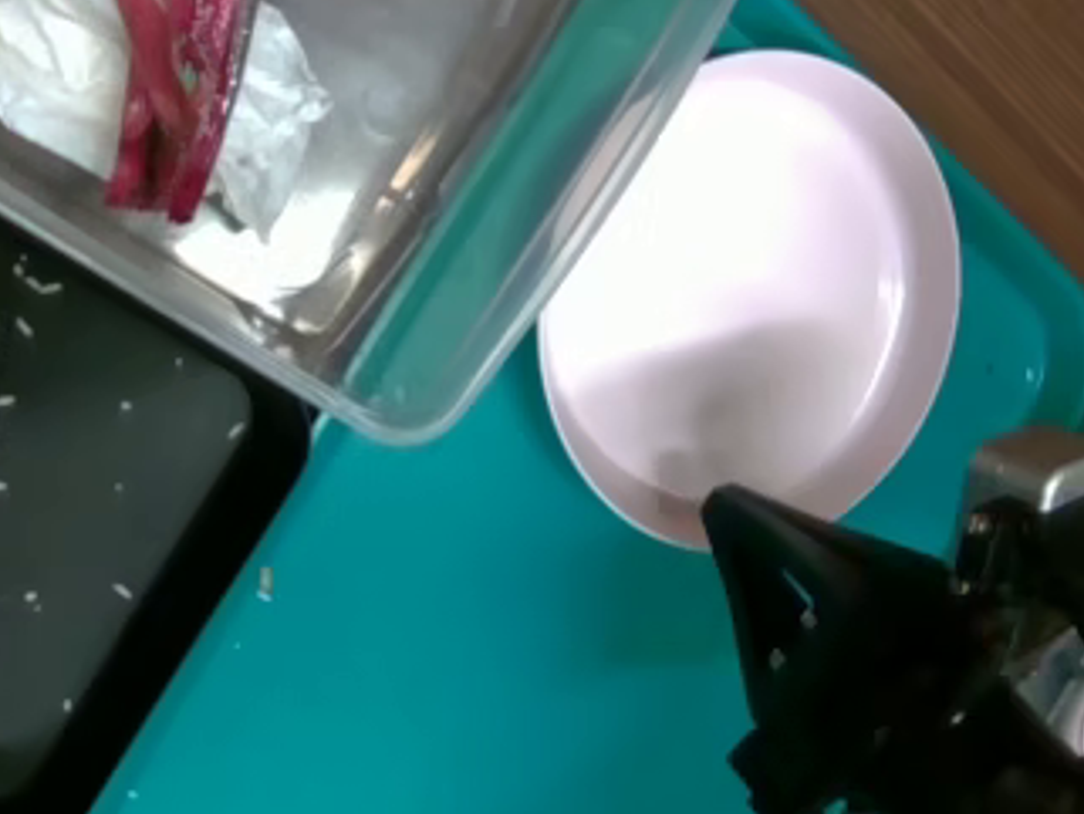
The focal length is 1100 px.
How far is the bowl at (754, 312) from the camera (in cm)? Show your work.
Real span ~ 18.3 cm
Opposite edges: (635, 521), (898, 108)
Apparent span = sqrt((898 - 635)**2 + (521 - 108)**2) = 490 px
Depth = focal length * real span / apparent span = 1100 * 18.3 / 490 = 41.1 cm
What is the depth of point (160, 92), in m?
0.283
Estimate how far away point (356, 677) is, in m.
0.405
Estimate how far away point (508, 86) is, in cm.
37.0
